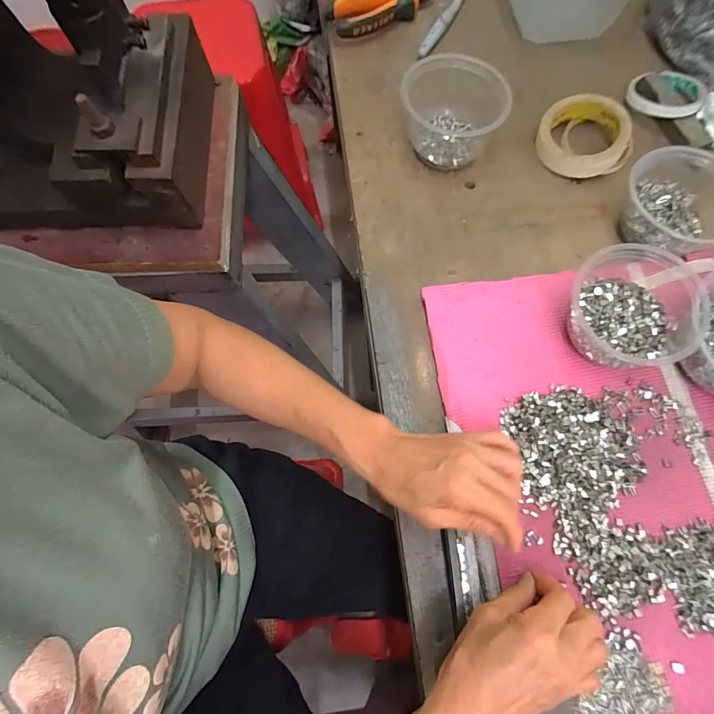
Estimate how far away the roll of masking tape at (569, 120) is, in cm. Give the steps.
Endpoints: (535, 137), (632, 137)
Physical span ≈ 11.4 cm
Span in the image = 632 - 535 = 97 px
Focal length ≈ 390 px
Depth = focal length * physical span / span in the image = 390 * 11.4 / 97 = 45.8 cm
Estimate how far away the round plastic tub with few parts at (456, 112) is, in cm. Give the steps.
Endpoints: (450, 53), (450, 171)
Physical span ≈ 13.5 cm
Span in the image = 171 - 53 = 118 px
Depth = focal length * physical span / span in the image = 390 * 13.5 / 118 = 44.6 cm
